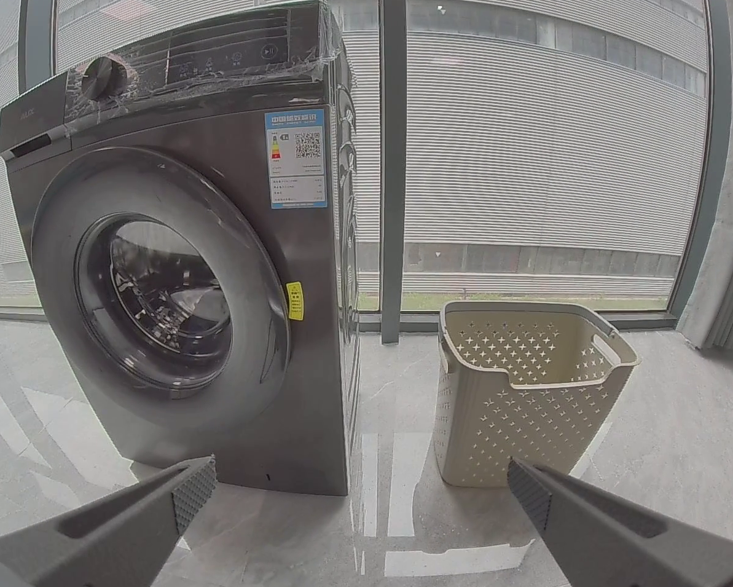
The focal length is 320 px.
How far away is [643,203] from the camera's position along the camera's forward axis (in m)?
1.061

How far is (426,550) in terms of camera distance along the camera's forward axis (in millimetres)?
503

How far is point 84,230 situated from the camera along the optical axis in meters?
0.383

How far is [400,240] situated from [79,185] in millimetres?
856

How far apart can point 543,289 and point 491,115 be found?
2.378 ft

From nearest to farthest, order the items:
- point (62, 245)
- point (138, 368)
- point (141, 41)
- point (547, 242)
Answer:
point (141, 41)
point (62, 245)
point (138, 368)
point (547, 242)

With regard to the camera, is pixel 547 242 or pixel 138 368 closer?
pixel 138 368

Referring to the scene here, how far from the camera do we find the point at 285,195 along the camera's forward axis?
0.353 metres

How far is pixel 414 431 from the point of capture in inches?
31.20

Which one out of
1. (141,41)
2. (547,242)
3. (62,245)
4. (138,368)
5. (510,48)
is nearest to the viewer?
(141,41)

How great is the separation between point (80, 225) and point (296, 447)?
1.710 feet

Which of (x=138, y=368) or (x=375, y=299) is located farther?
(x=375, y=299)

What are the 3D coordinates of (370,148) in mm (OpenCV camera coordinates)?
(16, -468, 981)

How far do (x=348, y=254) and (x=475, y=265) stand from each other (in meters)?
0.851

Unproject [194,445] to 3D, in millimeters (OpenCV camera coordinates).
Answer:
(-350, 312, 562)

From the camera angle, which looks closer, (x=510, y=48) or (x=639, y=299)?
(x=510, y=48)

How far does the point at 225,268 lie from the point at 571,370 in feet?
2.598

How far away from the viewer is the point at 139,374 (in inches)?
19.57

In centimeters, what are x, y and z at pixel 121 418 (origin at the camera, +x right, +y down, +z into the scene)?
(-52.9, 26.9, 55.2)

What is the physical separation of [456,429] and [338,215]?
447 millimetres

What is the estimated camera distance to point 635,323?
4.066 feet

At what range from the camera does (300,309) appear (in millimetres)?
414

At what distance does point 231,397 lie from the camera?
1.621 feet
